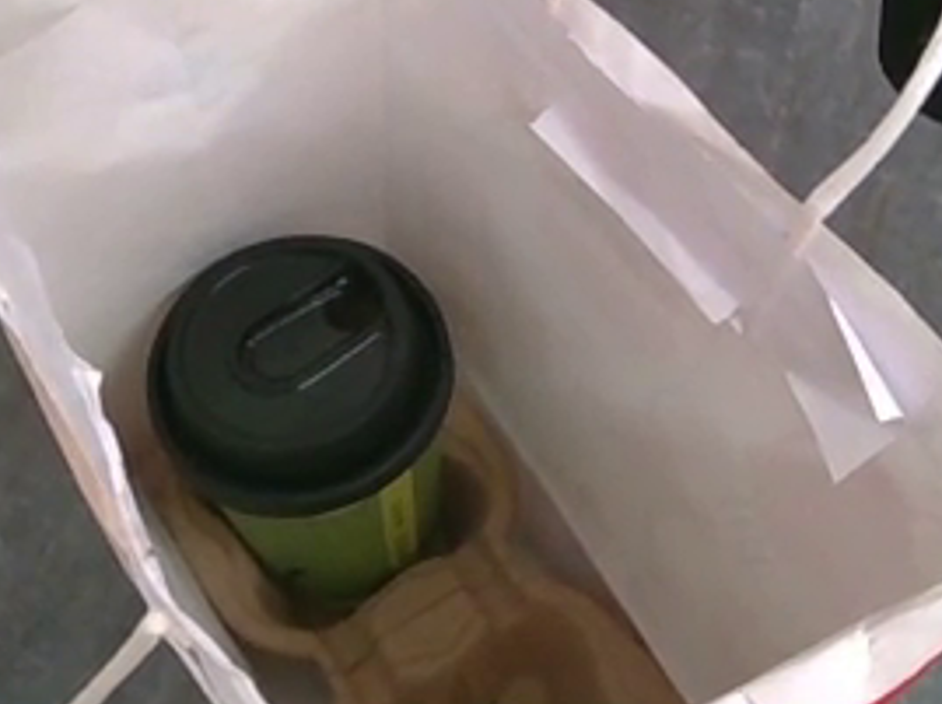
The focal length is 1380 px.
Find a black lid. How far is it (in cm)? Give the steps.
Pixel: (306, 383)
Opposite edges: (148, 376), (453, 376)
Apparent size = 453 - 148 = 305 px
Actual size ~ 8.7 cm
Distance = focal length * actual size / apparent size = 1380 * 8.7 / 305 = 39.4 cm
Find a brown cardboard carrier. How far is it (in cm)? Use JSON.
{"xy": [492, 684], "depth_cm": 44.9}
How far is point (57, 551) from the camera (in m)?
0.494
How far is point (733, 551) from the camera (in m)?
0.351
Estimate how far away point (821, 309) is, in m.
0.265
